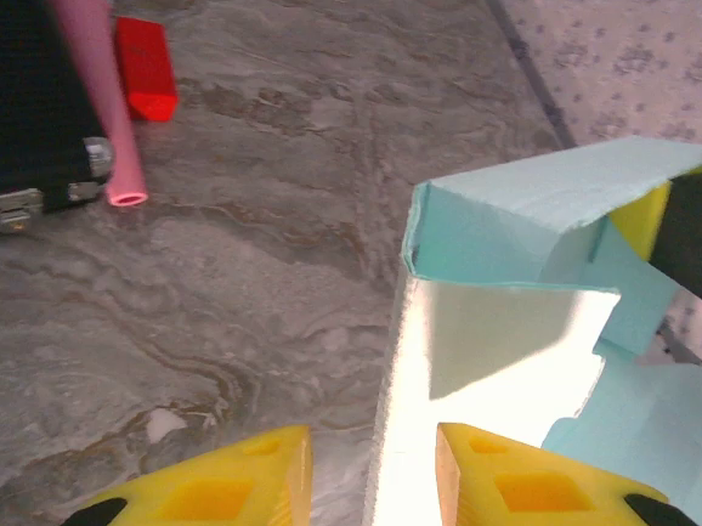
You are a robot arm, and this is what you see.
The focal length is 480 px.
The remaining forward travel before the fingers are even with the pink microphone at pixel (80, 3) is 263 mm.
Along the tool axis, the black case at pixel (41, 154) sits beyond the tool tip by 162 mm.
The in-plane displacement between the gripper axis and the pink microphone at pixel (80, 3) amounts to 180 mm left and 96 mm up.
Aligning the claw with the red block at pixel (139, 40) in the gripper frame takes 156 mm left and 75 mm up.
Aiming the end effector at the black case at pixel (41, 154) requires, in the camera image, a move up.
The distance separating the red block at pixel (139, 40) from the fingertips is 330 mm.
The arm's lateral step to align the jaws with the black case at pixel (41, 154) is 161 mm left.
